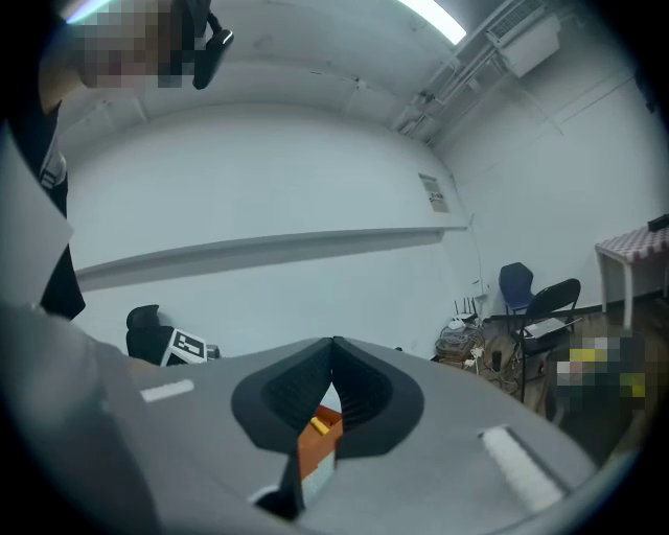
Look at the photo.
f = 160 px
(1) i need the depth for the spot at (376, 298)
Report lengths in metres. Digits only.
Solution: 1.26
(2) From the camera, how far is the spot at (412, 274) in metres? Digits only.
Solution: 1.45
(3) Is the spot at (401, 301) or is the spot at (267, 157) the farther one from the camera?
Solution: spot at (401, 301)
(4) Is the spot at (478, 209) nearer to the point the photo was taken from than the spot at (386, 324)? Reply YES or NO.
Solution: NO.
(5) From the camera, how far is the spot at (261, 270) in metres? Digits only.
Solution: 1.00
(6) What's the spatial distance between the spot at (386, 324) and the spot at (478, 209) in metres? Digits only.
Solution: 2.05
